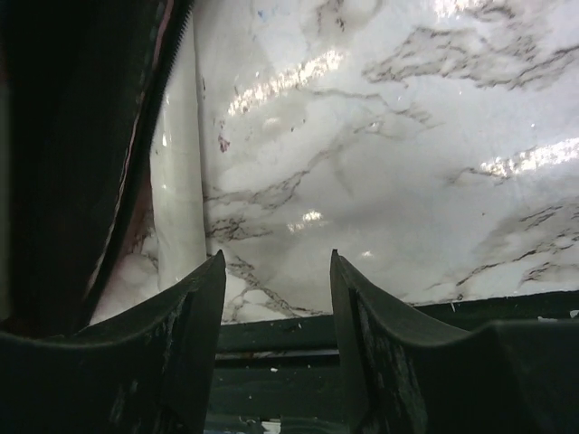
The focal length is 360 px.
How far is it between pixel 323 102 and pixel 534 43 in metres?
0.08

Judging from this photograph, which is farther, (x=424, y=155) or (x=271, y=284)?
(x=271, y=284)

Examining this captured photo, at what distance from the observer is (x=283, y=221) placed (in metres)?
0.19

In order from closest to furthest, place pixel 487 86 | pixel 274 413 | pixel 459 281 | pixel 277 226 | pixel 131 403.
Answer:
pixel 131 403, pixel 487 86, pixel 459 281, pixel 277 226, pixel 274 413

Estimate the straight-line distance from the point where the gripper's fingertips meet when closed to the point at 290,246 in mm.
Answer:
47

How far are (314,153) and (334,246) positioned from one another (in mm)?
49

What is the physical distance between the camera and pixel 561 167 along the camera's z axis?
0.14 m

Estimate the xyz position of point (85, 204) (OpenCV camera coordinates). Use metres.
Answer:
(-0.109, -0.007, 0.186)

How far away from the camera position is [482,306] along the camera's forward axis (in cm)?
17.0

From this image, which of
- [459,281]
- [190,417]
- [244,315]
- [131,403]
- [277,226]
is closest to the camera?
[131,403]

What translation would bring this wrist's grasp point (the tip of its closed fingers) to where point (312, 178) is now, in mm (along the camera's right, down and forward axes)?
(16, -40, 28)

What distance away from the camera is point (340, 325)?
12.5 cm

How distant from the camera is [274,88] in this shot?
16.9cm

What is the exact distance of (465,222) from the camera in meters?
0.16

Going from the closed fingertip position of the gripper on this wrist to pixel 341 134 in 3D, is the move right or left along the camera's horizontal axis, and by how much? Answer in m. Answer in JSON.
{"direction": "right", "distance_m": 0.029}

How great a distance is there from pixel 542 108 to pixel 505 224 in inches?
1.92

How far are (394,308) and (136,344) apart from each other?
6.1 centimetres

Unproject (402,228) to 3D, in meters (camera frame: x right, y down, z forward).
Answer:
(0.053, 0.004, 0.170)

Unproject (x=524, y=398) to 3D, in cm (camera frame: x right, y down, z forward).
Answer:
(2.2, 1.7, 3.3)

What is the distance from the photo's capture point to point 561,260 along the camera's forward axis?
15.0 cm

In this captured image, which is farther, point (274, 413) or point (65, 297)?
point (274, 413)

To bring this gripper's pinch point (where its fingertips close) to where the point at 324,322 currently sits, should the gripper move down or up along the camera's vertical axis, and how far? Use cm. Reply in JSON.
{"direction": "down", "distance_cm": 4.1}

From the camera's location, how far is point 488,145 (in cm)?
14.5

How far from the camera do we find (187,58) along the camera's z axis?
165mm

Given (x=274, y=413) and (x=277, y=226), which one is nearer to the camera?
(x=277, y=226)

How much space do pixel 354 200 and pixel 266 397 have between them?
0.16 m

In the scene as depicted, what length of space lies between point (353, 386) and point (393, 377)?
4.5 cm
